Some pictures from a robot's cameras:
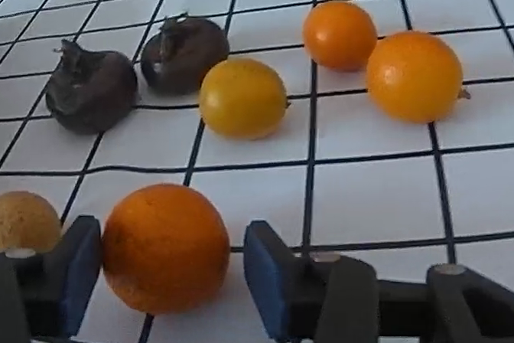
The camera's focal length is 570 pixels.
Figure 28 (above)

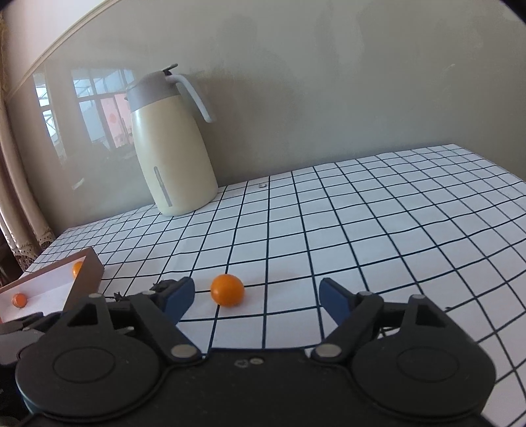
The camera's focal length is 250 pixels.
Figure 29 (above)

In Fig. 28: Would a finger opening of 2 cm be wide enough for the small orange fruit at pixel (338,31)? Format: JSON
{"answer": false}
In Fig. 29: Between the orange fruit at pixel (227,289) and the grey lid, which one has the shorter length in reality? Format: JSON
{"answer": "orange fruit"}
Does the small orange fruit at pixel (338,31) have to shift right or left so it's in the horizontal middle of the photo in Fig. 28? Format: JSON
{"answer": "left"}
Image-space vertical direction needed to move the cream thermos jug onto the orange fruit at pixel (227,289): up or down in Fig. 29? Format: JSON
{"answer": "down"}
